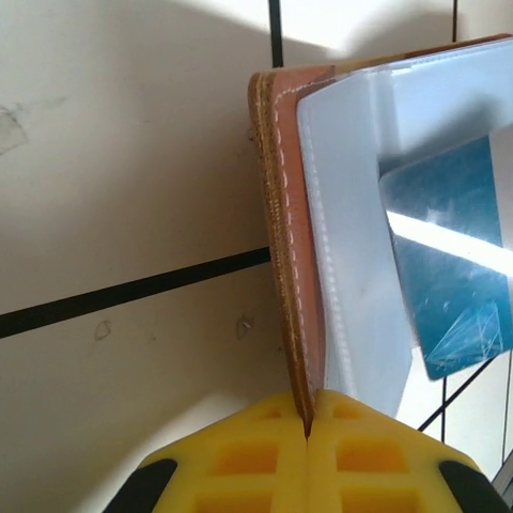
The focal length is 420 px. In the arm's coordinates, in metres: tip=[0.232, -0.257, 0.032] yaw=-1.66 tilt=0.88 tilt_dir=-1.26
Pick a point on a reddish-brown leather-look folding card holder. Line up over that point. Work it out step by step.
Reddish-brown leather-look folding card holder: pixel (281, 226)
Spot straight below the gripper: (240, 382)
Offset right in the picture ≈ -0.011 m (as if seen from straight overhead; perspective puts the point's pixel right of the landing spot)
Offset up in the picture ≈ 0.043 m
Picture right, in the arm's axes = (cos(yaw), sin(yaw)) = (cos(-1.66), sin(-1.66)) = (-0.089, -0.996)
Picture up, in the arm's axes = (-sin(yaw), cos(yaw)) = (0.996, -0.089)
Move = offset right · picture right + offset up · picture up = -0.011 · (-0.089, -0.996) + 0.043 · (0.996, -0.089) = (0.044, 0.007) m
New position = tip + move = (0.232, -0.257) + (0.044, 0.007) = (0.276, -0.250) m
Distance to move = √(0.044² + 0.007²) = 0.045 m
Lined up to begin with (within 0.02 m)? 0.045 ≥ 0.02, so no
